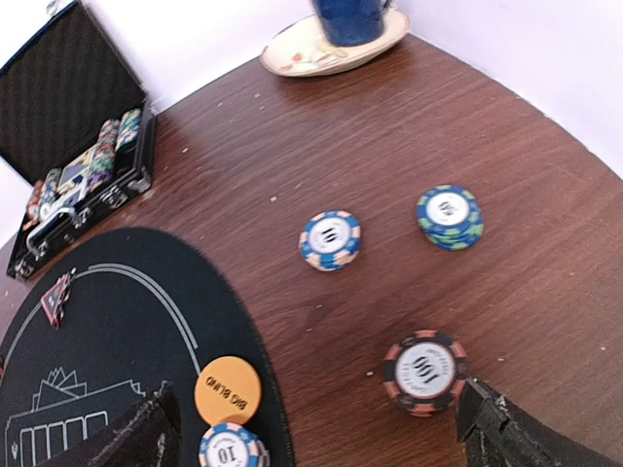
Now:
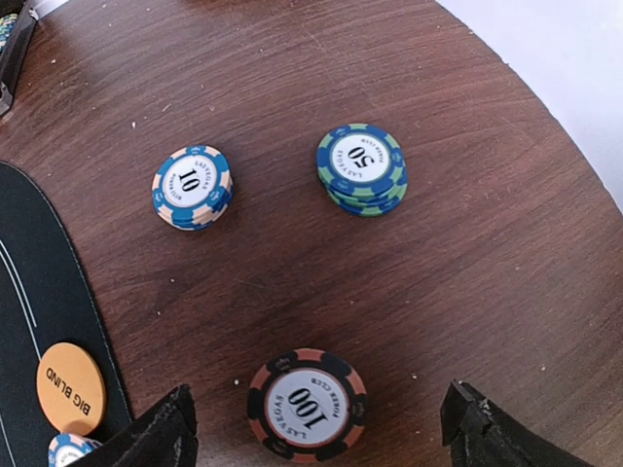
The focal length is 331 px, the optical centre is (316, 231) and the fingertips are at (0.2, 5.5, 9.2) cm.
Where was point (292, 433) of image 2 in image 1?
[415, 389]
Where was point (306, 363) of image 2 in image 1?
[424, 339]
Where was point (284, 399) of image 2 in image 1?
[409, 365]
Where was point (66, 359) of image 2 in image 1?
[226, 368]
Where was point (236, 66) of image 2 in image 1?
[347, 152]
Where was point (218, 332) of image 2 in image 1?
[355, 338]
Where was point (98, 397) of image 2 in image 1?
[255, 395]
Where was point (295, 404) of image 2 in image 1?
[417, 368]
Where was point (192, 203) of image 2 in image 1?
[333, 250]
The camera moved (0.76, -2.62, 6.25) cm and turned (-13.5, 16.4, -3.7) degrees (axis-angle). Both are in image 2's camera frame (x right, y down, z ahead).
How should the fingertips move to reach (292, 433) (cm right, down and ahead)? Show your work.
In image 1: (415, 389)
Lens distortion: significant, but it mostly cancels in the depth
Without the rotation = (415, 389) rotated by (13.5, -16.4, 3.7) degrees = (307, 300)
Disparity in y = 300 − 433 = -133 px
Pixels from centre = 300 − 231 = 69 px
Depth = (focal length × move down − pixels from centre × move ahead) / disparity = (331 × (-2.62) − 69 × 6.25) / (-133) = (-867.22 − 431.25) / (-133) = -1298.47 / (-133) = 9.8 cm
Right of the camera ≈ -0.8 cm
Down from the camera ≈ 6.9 cm
From the fingertips = (right, down, depth) − fingertips = (-0.8, 6.9, 9.8) − (0.2, 5.5, 9.2) = (-1.0, 1.4, 0.6) cm
Between the fingers? maybe
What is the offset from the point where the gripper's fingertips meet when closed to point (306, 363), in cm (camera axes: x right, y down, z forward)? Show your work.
In image 1: (424, 339)
Lens distortion: small
Without the rotation = (424, 339) rotated by (13.5, -16.4, 3.7) degrees = (319, 257)
Disparity in y = 257 − 363 = -106 px
Pixels from centre = 257 − 231 = 26 px
Depth = (focal length × move down − pixels from centre × move ahead) / disparity = (331 × (-2.62) − 26 × 6.25) / (-106) = (-867.22 − 162.5) / (-106) = -1029.72 / (-106) = 9.7 cm
Right of the camera ≈ -0.3 cm
Down from the camera ≈ 4.1 cm
From the fingertips = (right, down, depth) − fingertips = (-0.3, 4.1, 9.7) − (0.2, 5.5, 9.2) = (-0.5, -1.4, 0.5) cm
Between the fingers? maybe
